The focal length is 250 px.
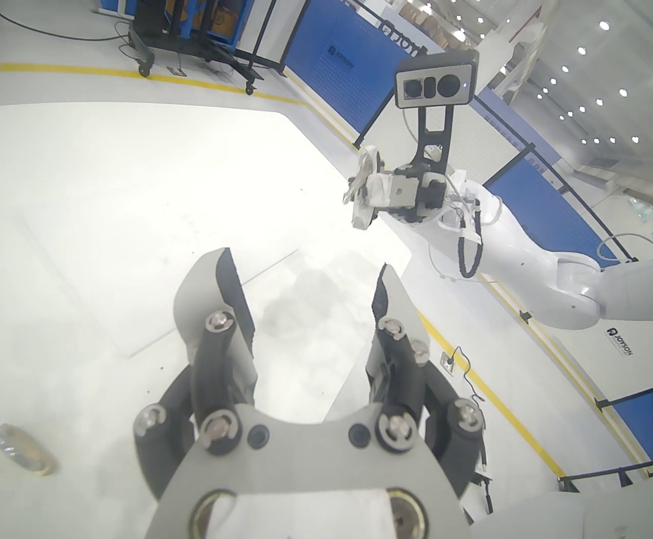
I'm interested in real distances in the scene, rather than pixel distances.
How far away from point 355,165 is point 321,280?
2.712m

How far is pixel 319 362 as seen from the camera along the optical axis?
1.138 ft

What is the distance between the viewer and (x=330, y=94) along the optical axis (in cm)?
303.2

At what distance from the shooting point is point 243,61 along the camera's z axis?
8.755 feet

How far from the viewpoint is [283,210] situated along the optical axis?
1.589ft

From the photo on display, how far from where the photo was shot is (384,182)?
166mm

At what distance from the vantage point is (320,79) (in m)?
3.023

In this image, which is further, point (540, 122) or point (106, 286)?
point (540, 122)

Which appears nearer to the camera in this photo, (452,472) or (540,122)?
(452,472)

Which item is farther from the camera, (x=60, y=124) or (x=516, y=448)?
(x=516, y=448)

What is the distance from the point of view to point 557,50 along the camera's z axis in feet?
11.091

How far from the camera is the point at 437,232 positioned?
317mm

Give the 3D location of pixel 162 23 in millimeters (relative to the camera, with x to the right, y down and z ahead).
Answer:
(-1198, -1908, 1711)

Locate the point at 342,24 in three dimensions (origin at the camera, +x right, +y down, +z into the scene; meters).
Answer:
(0.284, -2.791, 2.625)

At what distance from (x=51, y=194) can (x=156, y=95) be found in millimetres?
1897

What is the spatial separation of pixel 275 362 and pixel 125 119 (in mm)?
457

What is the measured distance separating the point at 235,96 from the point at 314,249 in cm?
245.7
